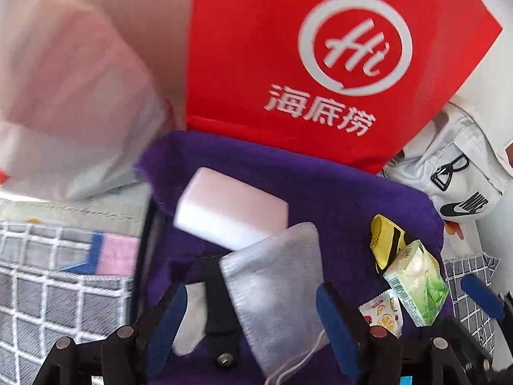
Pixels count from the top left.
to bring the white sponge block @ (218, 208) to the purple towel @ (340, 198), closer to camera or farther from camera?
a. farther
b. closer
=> a. farther
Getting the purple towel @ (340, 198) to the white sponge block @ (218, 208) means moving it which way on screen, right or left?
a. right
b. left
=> b. left
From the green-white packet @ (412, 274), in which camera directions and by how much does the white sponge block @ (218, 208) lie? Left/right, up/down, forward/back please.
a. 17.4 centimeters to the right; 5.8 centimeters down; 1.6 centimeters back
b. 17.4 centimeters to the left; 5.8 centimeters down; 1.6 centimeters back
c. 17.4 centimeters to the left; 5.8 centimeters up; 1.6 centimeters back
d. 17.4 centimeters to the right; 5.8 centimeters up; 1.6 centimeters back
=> c. 17.4 centimeters to the left; 5.8 centimeters up; 1.6 centimeters back
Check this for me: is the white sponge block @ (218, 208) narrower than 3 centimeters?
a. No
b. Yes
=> a. No
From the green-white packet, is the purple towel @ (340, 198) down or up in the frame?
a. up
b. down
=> a. up
